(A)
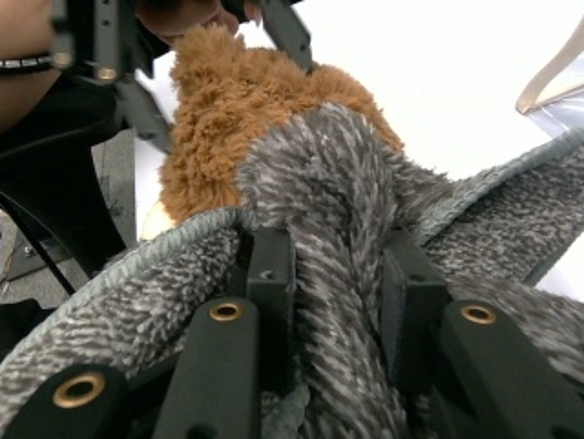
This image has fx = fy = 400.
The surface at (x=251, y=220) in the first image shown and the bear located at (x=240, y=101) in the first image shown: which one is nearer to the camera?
The surface at (x=251, y=220) in the first image shown
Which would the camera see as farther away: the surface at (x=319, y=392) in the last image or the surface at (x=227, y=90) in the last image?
The surface at (x=227, y=90) in the last image
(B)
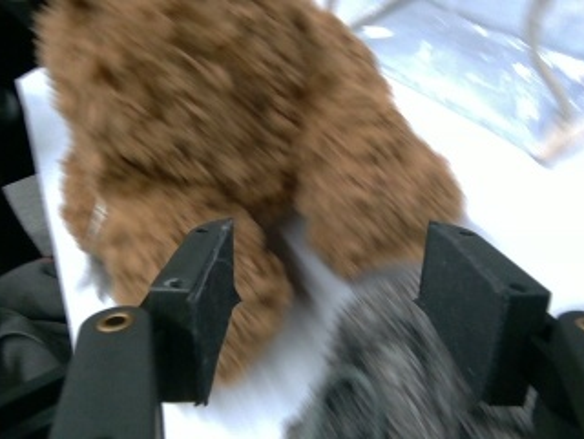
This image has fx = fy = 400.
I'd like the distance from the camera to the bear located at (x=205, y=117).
About 175 millimeters
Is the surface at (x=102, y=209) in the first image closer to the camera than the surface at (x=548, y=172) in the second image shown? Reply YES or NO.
NO
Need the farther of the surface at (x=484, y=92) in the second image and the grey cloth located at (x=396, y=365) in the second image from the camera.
The surface at (x=484, y=92) in the second image
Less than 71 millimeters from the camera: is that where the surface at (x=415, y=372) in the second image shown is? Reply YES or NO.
NO
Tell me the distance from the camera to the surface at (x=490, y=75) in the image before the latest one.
About 315 millimeters
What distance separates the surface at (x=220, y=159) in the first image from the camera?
About 156 millimeters
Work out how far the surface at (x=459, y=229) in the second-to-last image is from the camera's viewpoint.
About 98 millimeters
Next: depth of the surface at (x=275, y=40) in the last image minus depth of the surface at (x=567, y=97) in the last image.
About -86 millimeters
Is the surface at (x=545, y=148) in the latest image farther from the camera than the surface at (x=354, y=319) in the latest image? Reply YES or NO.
YES
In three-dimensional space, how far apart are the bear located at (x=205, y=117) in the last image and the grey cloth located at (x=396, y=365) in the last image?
About 130 millimeters
